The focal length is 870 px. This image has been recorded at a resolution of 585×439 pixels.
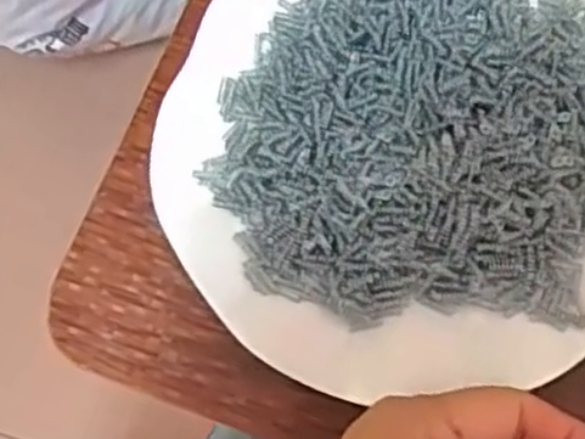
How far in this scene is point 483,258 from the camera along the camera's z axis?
309 millimetres

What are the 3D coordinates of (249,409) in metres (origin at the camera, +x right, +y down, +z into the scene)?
(-0.014, 0.069, 0.330)

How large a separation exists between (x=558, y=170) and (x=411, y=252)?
61 mm

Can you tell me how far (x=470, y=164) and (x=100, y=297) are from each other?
0.149 meters

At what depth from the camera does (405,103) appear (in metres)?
0.326

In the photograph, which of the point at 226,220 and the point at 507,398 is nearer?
the point at 507,398

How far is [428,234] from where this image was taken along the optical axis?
1.036 feet

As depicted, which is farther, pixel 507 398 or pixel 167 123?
pixel 167 123

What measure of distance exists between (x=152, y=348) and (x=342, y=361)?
0.254 feet

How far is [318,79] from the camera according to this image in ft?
1.086

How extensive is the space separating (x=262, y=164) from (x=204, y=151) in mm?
22

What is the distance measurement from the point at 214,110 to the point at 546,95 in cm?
12.4

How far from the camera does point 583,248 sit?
302 mm

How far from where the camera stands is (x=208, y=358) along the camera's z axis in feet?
1.098

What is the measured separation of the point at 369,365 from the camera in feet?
0.996

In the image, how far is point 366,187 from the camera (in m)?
0.317

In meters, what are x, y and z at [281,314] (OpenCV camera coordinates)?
(-0.003, 0.033, 0.314)

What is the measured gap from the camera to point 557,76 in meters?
0.313

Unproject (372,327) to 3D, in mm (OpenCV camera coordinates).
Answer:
(29, 38, 313)

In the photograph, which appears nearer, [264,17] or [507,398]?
[507,398]

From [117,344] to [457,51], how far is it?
168mm
